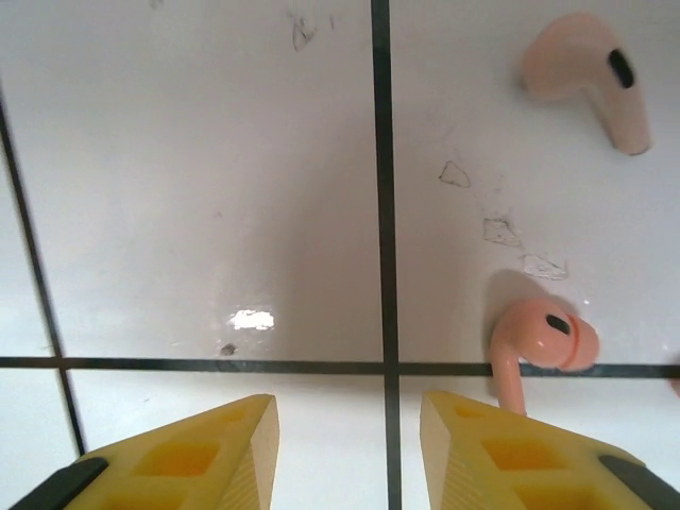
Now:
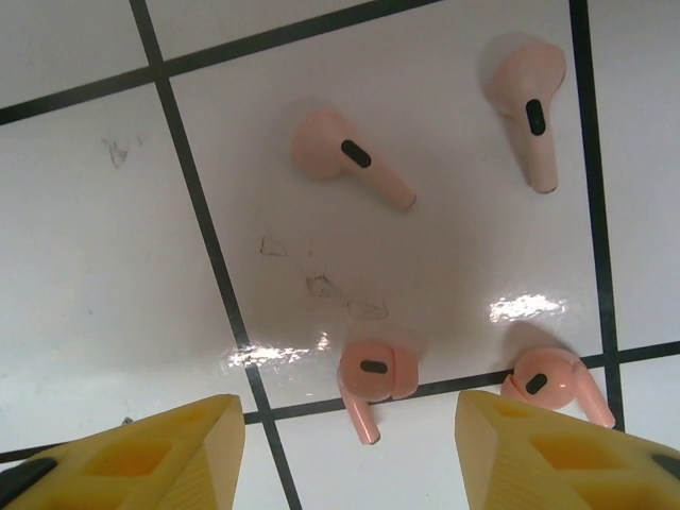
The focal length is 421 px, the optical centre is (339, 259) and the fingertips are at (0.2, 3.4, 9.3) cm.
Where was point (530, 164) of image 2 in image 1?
out of view
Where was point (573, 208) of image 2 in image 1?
out of view
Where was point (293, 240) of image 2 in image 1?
[482, 171]
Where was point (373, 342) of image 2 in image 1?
[544, 304]
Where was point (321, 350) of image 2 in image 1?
[475, 304]
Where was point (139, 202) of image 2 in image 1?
[312, 96]
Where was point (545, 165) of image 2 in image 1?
out of view
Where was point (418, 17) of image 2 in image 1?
out of view
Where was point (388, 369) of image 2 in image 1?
[570, 332]
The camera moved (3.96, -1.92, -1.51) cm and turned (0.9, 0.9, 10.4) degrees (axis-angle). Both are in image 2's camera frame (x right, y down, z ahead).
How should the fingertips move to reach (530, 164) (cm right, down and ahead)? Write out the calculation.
Same point in image 1: out of view, so can't triangulate
Depth by eye ≈ 9.8 cm
Right of the camera = (x - centre x) · depth / focal length = (530 - 339) · 9.8 / 421 = 4.4 cm
Down from the camera = (y - centre y) · depth / focal length = (164 - 259) · 9.8 / 421 = -2.2 cm
Offset = (right, down, depth) - fingertips = (4.4, -2.2, 9.8) - (0.2, 3.4, 9.3) = (4.2, -5.6, 0.5) cm
Between the fingers? no
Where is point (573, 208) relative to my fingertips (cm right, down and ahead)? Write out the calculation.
Same point in image 1: out of view, so can't triangulate
Depth by eye ≈ 10.5 cm
Right of the camera = (x - centre x) · depth / focal length = (573 - 339) · 10.5 / 421 = 5.8 cm
Down from the camera = (y - centre y) · depth / focal length = (208 - 259) · 10.5 / 421 = -1.3 cm
Offset = (right, down, depth) - fingertips = (5.8, -1.3, 10.5) - (0.2, 3.4, 9.3) = (5.6, -4.7, 1.2) cm
Between the fingers? no
